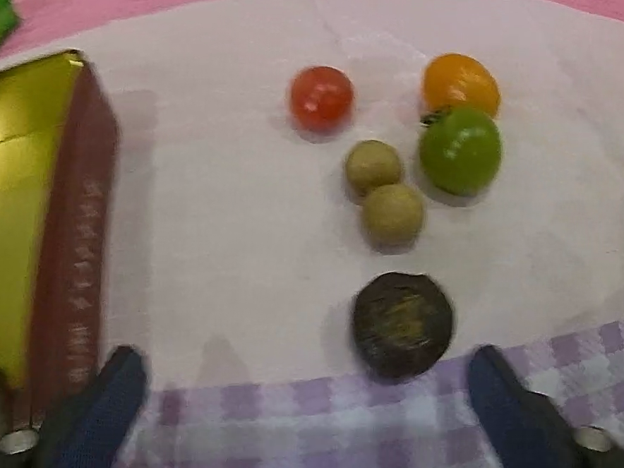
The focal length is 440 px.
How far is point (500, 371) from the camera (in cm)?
9.3
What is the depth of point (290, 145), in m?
0.203
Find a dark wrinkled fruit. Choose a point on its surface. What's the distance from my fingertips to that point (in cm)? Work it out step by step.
Where the fingertips would meet: pixel (306, 343), depth ≈ 13.1 cm
Dark wrinkled fruit: pixel (402, 315), depth ≈ 13.8 cm
Ahead = object depth − fingertip depth = 13.8 − 13.1 = 0.7 cm
Right of the fingertips ≈ 3.1 cm
Down from the fingertips ≈ -0.7 cm
Total distance = √(ahead² + right² + down²) = √(0.7² + 3.1² + (-0.7)²) = 3.3 cm
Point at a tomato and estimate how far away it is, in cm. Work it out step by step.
Pixel: (319, 89)
Edge pixels: (289, 99), (353, 99)
Size in the image = 353 − 289 = 64 px
True size ≈ 2.9 cm
Distance = focal length × true size / size in the image = 440 × 2.9 / 64 = 19.9 cm
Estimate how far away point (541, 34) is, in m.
0.251
